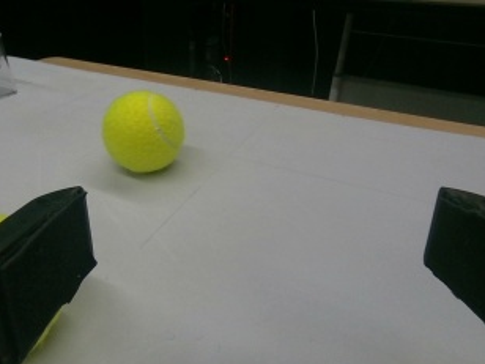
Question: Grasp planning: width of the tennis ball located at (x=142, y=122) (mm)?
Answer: 60

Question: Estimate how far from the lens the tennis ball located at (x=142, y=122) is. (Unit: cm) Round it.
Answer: 25

